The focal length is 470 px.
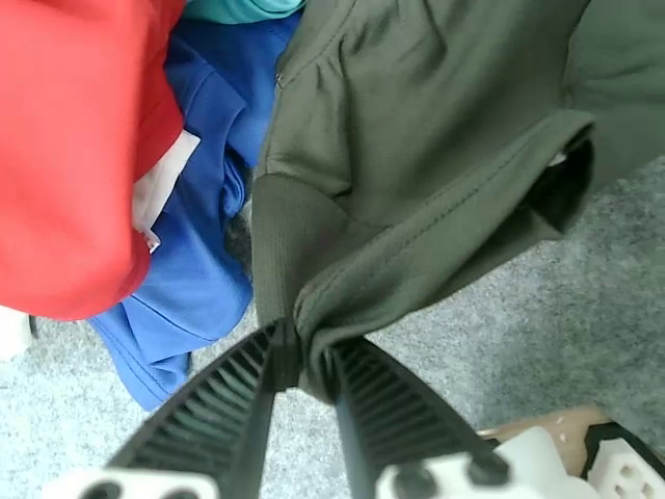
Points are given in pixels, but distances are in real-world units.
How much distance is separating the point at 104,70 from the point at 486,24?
0.490 ft

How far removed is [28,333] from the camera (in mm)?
289

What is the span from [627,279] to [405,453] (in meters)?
0.173

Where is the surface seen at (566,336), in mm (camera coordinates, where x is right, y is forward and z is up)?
(107, 214, -39)

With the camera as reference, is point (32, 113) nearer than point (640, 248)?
Yes

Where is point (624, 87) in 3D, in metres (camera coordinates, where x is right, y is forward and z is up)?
(0.114, 0.183, 0.063)

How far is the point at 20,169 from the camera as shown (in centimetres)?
13.1

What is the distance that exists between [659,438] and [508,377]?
0.223 feet

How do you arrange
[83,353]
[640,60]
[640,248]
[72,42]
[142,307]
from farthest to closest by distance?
[83,353], [142,307], [640,248], [640,60], [72,42]

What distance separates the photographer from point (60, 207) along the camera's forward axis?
136 mm

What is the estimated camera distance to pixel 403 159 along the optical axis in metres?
0.203

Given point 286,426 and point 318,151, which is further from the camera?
point 286,426

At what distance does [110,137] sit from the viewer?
134 mm

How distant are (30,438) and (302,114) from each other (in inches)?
10.80

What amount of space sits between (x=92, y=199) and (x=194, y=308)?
103 mm

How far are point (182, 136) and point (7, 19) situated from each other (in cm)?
8.9

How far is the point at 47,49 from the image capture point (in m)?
0.125

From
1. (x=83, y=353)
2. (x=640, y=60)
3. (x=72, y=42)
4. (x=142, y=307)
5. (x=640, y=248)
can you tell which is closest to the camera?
(x=72, y=42)

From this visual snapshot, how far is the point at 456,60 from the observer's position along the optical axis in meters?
0.198

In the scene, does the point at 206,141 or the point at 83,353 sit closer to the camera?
the point at 206,141

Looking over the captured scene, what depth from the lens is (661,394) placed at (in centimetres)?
20.6

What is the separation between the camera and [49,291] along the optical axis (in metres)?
0.144

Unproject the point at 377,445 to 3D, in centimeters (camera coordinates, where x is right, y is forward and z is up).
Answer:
(0.8, 8.3, -3.5)
